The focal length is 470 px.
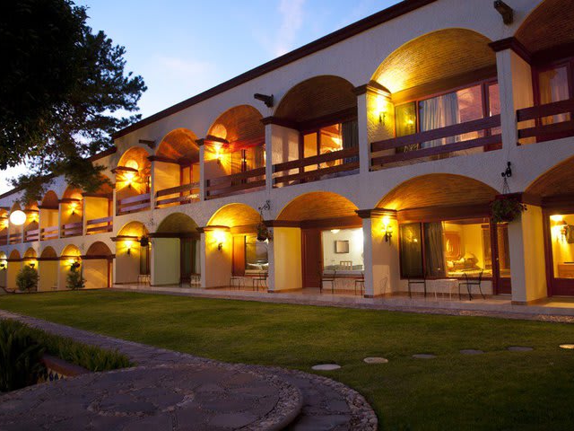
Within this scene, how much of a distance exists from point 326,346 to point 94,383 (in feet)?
13.9

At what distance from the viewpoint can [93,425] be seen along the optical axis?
402cm

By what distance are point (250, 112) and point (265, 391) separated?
16635 mm

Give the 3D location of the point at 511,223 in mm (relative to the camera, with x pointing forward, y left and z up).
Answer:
(11893, -5784, -196)

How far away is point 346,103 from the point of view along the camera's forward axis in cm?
1799

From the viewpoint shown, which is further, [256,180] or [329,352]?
[256,180]

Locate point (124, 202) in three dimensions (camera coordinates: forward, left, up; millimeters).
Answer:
(26257, 9110, 728)

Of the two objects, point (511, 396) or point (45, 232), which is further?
point (45, 232)

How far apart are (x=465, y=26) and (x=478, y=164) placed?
3.83 m

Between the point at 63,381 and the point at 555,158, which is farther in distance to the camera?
the point at 555,158

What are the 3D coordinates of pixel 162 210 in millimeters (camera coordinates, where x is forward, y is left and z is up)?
(23550, 6243, 248)

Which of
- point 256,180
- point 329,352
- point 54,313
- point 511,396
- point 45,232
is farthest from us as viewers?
point 45,232

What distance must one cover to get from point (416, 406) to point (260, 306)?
10.3 m

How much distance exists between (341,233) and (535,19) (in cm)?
1008

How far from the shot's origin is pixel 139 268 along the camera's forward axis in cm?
2814

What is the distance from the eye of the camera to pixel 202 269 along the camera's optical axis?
2107 cm

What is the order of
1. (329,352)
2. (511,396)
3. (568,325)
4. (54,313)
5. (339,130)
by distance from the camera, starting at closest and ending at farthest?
(511,396) < (329,352) < (568,325) < (54,313) < (339,130)

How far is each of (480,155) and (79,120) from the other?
19442 millimetres

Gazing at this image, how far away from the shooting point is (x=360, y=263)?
1842cm

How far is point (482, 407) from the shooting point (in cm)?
477

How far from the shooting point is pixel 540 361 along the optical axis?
6.61 meters

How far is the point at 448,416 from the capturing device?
4.55m

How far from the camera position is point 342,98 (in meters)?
17.8
